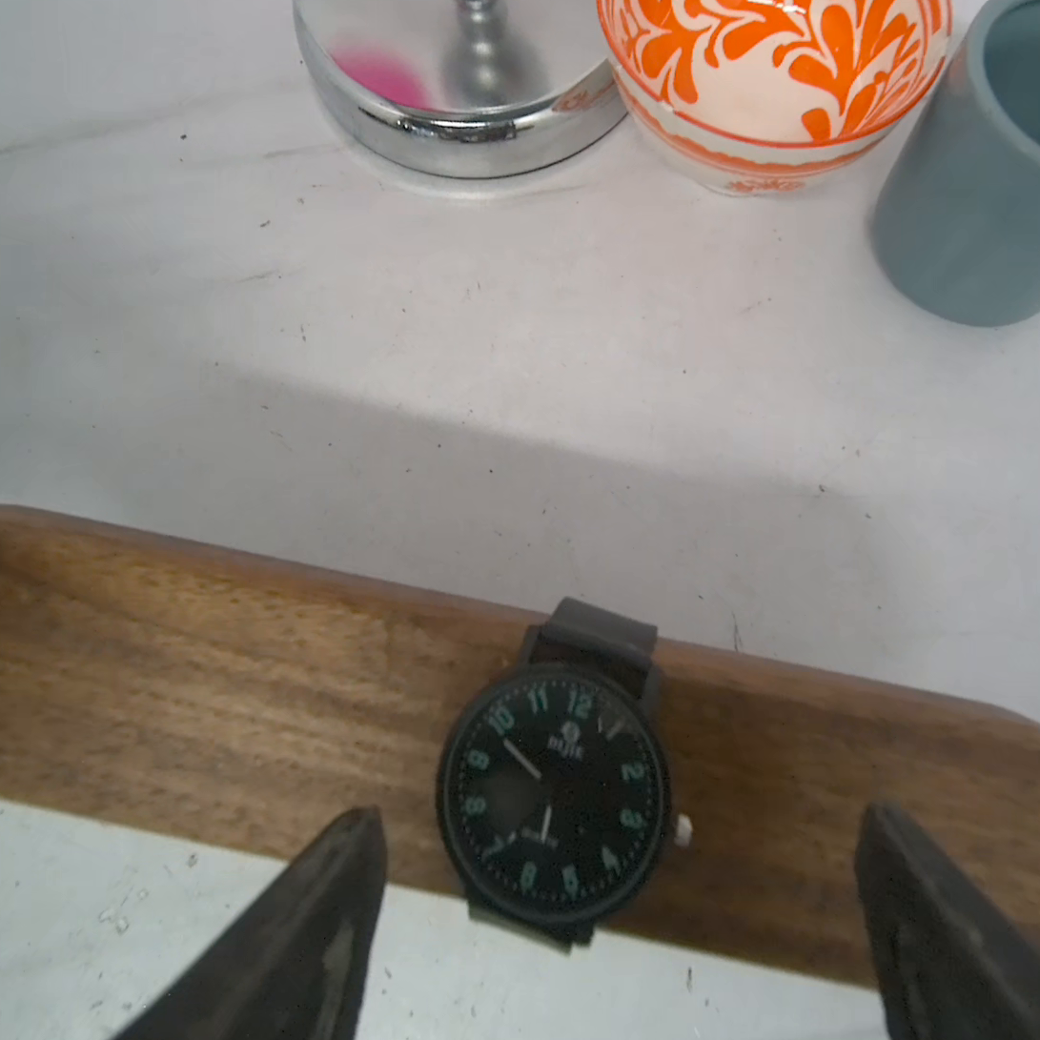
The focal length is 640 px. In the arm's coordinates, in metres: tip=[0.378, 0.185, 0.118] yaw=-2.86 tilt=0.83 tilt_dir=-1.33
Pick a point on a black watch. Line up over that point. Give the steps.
Black watch: pixel (553, 790)
Where the gripper would land: (614, 833)
Gap right in the image ≈ -0.011 m
Gap up in the image ≈ 0.006 m
Image right, in the arm's axes = (cos(yaw), sin(yaw)) = (cos(-2.86), sin(-2.86)) = (-0.961, -0.278)
Image up, in the arm's axes = (-sin(yaw), cos(yaw)) = (0.278, -0.961)
Move = gap right × image right + gap up × image up = -0.011 × (-0.961, -0.278) + 0.006 × (0.278, -0.961) = (0.012, -0.003) m
Goal = tip + move = (0.378, 0.185) + (0.012, -0.003) = (0.390, 0.182) m
Length of the move = √(0.012² + (-0.003)²) = 0.012 m
Lined up to begin with (within 0.02 m)? 0.012 < 0.02, so yes
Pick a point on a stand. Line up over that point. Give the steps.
Stand: pixel (124, 692)
Where the gripper would land: (614, 833)
Gap right in the image ≈ -0.093 m
Gap up in the image ≈ 0.021 m
Image right, in the arm's axes = (cos(yaw), sin(yaw)) = (cos(-2.86), sin(-2.86)) = (-0.961, -0.278)
Image up, in the arm's axes = (-sin(yaw), cos(yaw)) = (0.278, -0.961)
Move = gap right × image right + gap up × image up = -0.093 × (-0.961, -0.278) + 0.021 × (0.278, -0.961) = (0.095, 0.006) m
Goal = tip + move = (0.378, 0.185) + (0.095, 0.006) = (0.473, 0.191) m
Length of the move = √(0.095² + 0.006²) = 0.095 m
Lined up to begin with (within 0.02 m)? 0.095 ≥ 0.02, so no
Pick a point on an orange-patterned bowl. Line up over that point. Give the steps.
Orange-patterned bowl: pixel (773, 39)
Where the gripper would land: (614, 833)
Gap right in the image ≈ 0.062 m
Gap up in the image ≈ 0.255 m
Image right, in the arm's axes = (cos(yaw), sin(yaw)) = (cos(-2.86), sin(-2.86)) = (-0.961, -0.278)
Image up, in the arm's axes = (-sin(yaw), cos(yaw)) = (0.278, -0.961)
Move = gap right × image right + gap up × image up = 0.062 × (-0.961, -0.278) + 0.255 × (0.278, -0.961) = (0.011, -0.262) m
Goal = tip + move = (0.378, 0.185) + (0.011, -0.262) = (0.389, -0.077) m
Length of the move = √(0.011² + (-0.262)²) = 0.262 m
Lined up to begin with (within 0.02 m)? 0.262 ≥ 0.02, so no
